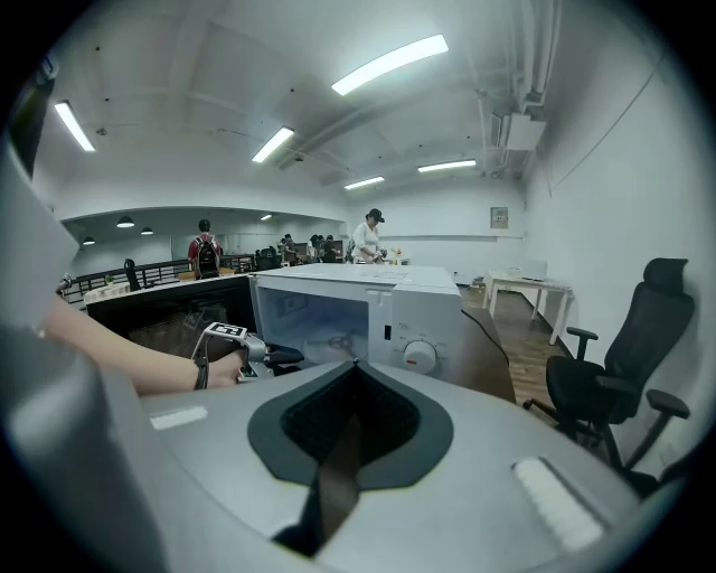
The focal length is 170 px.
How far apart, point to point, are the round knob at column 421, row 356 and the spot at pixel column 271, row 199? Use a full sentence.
A straight line from the round knob at column 421, row 356 to the spot at pixel column 271, row 199 would be 4.99 m long.
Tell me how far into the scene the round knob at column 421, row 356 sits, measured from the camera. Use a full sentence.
The range from the camera to the round knob at column 421, row 356 is 0.18 m.
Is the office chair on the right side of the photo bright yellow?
No, the office chair is black.
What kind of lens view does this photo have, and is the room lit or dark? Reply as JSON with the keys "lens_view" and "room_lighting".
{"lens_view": "fisheye", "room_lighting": "lit"}
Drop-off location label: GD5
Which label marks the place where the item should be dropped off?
The item should be dropped off at the place labelled GD5.
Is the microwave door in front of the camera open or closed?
It is open.
